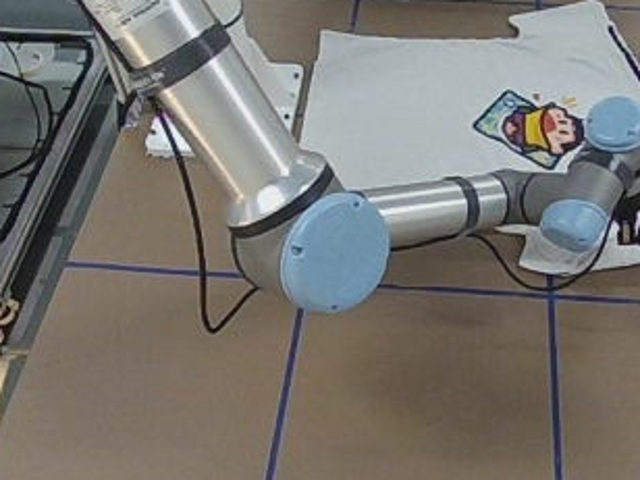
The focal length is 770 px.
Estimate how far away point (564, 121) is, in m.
1.48
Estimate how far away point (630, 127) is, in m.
0.95
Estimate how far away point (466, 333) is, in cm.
120.0
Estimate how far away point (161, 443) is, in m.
1.09
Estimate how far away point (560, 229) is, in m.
0.95
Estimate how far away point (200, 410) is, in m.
1.12
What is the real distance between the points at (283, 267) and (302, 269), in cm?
2.3
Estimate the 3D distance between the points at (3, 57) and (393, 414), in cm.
242.3
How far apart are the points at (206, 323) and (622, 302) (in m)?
0.66
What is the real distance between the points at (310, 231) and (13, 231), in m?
1.93
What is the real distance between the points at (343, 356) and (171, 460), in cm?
29.0
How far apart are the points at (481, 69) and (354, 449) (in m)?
0.87
